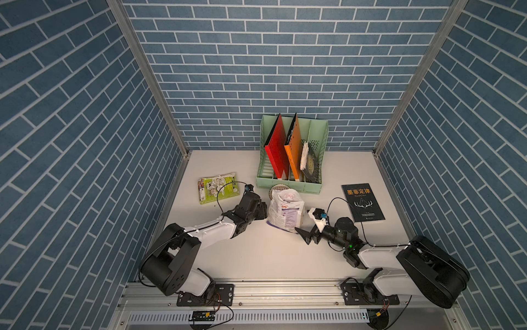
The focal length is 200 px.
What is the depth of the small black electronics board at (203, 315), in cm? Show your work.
Actual size ≈ 8.0 cm
Endpoints: (192, 315), (214, 315)
Size in pixels = 214 - 192 = 22 px
Distance = focal length × actual size / size in pixels = 200 × 8.0 / 22 = 72.7 cm
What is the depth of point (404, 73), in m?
0.916
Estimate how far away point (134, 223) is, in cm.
81.3
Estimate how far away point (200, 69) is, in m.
0.892
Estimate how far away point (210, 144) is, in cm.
123.9
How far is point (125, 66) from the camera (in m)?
0.766
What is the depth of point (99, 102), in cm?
64.7
